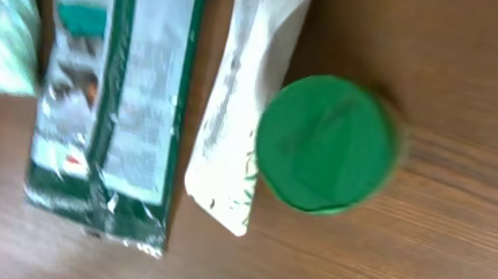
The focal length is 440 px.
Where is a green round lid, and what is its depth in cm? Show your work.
Pixel: (328, 135)
Endpoints: (263, 174), (387, 112)
Apparent size = √((387 − 263)² + (174 − 112)²) = 139 px
True size ≈ 6.7 cm
Distance = focal length × true size / apparent size = 440 × 6.7 / 139 = 21.2 cm
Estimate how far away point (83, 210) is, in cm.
35.2
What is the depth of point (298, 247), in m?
0.304
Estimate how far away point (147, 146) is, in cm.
32.4
